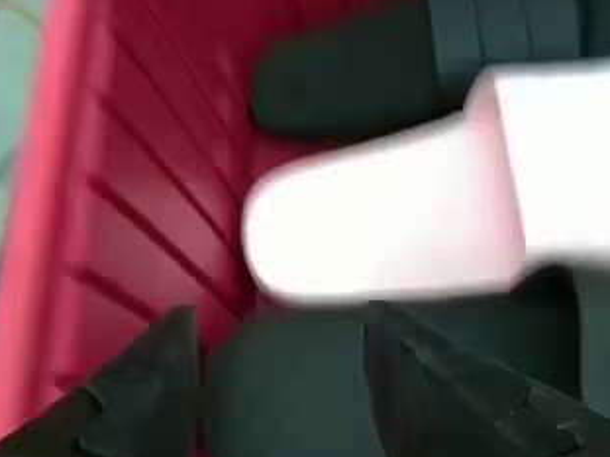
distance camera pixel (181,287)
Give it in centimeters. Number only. 22.3
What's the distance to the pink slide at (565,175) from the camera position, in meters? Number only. 0.250
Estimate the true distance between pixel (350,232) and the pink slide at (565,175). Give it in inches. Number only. 3.4
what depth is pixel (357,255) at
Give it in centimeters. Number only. 27.4
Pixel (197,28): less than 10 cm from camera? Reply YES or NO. NO.
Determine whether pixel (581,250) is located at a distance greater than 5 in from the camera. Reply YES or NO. YES.
